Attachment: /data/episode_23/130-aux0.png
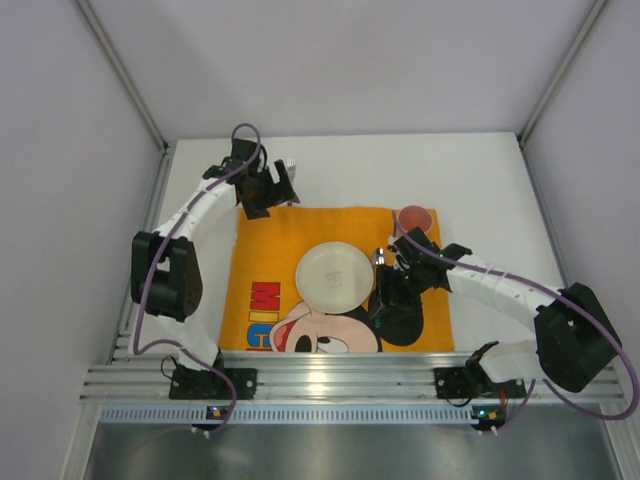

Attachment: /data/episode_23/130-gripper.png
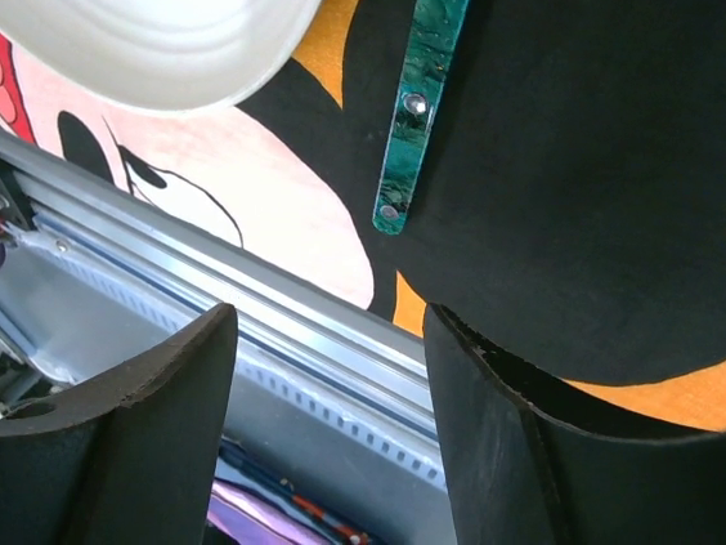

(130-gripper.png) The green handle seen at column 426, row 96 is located seven centimetres from the end effector's fingertips.
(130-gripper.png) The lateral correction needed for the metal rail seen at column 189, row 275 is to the left.
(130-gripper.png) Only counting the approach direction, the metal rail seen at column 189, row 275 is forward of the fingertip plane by ten centimetres.
